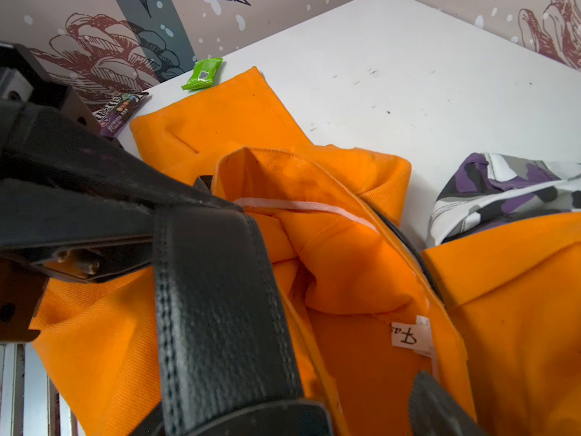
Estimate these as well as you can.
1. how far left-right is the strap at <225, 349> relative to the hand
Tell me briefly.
Best guess: 2.1 cm left.
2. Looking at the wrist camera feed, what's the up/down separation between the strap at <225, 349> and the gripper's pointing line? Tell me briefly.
Target offset 3.1 cm up.
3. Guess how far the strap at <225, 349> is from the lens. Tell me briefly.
The strap at <225, 349> sits about 7.0 cm away.
